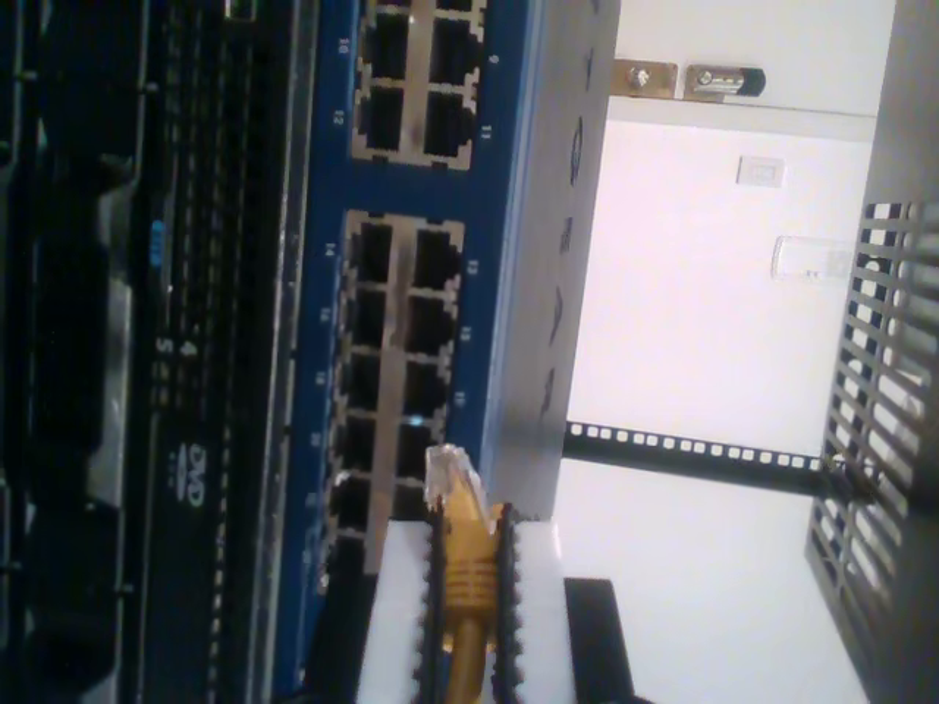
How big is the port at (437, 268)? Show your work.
Actual size ≈ 1.2 cm
Opposite edges: (436, 289), (440, 231)
Apparent size = √((440 - 436)² + (289 - 231)²) = 58 px
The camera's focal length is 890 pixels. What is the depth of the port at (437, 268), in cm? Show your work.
Distance from the camera = focal length · actual size / apparent size = 890 · 1.2 / 58 = 18.4 cm
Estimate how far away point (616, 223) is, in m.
3.168
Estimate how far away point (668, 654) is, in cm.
131.7
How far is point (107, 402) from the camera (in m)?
0.190
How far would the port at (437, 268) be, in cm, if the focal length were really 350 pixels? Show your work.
Distance from the camera = focal length · actual size / apparent size = 350 · 1.2 / 58 = 7.2 cm
